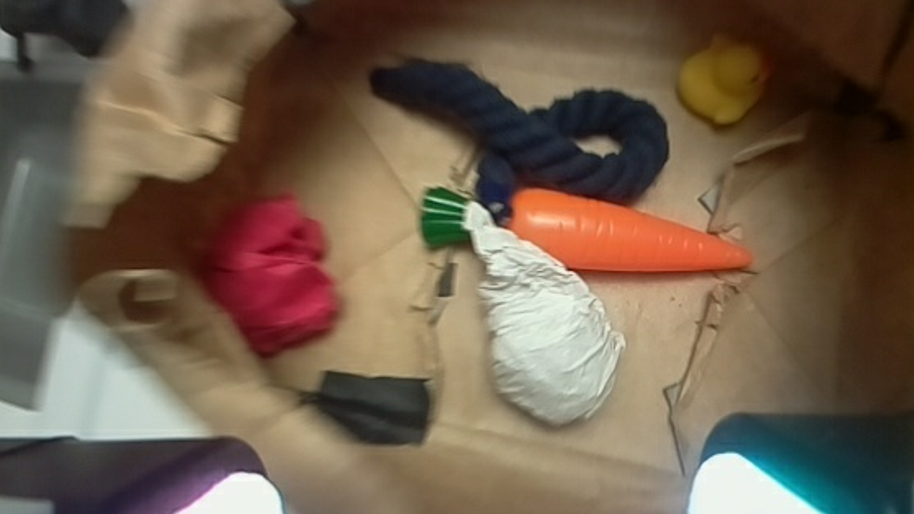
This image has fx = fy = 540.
Prompt: What is the camera-relative position of the orange carrot toy, in inches, with the axes x right, y up, z backward?
Response: [2.6, 0.7, -8.2]

Prompt: Compute the position of the yellow duck relative to the camera in inches. Axis convention: x right, y up, z backward.
Response: [4.2, 3.2, -8.4]

